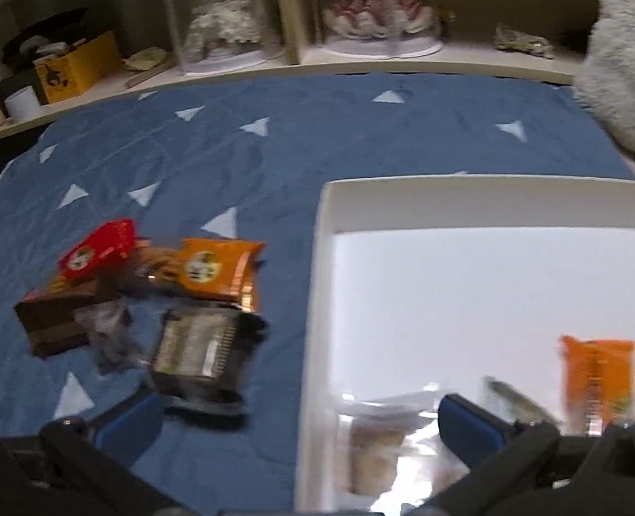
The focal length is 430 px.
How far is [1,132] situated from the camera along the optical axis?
2.249ft

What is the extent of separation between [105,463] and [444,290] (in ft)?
0.919

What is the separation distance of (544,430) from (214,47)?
686mm

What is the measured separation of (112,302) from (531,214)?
348mm

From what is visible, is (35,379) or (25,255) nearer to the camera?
(35,379)

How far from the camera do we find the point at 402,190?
33.8 cm

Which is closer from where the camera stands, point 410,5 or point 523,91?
point 523,91

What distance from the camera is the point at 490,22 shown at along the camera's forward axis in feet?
2.311

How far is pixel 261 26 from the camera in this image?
60.2cm

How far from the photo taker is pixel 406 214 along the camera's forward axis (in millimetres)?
352

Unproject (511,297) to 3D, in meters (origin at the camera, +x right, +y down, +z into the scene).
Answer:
(0.146, 0.027, 0.299)

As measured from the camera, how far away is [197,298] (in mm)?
323

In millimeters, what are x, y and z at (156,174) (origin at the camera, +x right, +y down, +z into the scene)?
(-175, -95, 442)

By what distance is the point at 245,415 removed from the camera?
0.260 meters

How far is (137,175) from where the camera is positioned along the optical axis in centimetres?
44.3

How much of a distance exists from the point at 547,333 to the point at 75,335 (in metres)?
0.358

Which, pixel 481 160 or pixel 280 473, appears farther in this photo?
pixel 481 160

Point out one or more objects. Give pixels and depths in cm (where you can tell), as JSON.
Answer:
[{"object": "clear-wrapped biscuit", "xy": [376, 457]}, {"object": "orange packet", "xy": [599, 382], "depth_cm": 20.7}]
